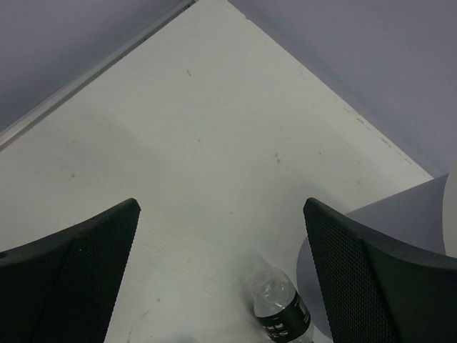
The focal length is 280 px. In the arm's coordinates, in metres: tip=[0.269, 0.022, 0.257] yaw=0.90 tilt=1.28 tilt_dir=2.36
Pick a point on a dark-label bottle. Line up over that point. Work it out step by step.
Dark-label bottle: pixel (282, 311)
Going straight down, the gripper lands at: (154, 265)
Offset right in the image ≈ 0.148 m
Offset up in the image ≈ -0.052 m
Image right, in the arm's axes = (cos(yaw), sin(yaw)) = (cos(0.90), sin(0.90)) = (0.622, 0.783)
Image up, in the arm's axes = (-sin(yaw), cos(yaw)) = (-0.783, 0.622)
Move = offset right * image right + offset up * image up = 0.148 * (0.622, 0.783) + (-0.052) * (-0.783, 0.622) = (0.133, 0.084) m
New position = tip + move = (0.269, 0.022) + (0.133, 0.084) = (0.402, 0.106) m
Distance to move = sqrt(0.133^2 + 0.084^2) = 0.157 m
Lined up already (within 0.02 m)? 0.157 >= 0.02, so no
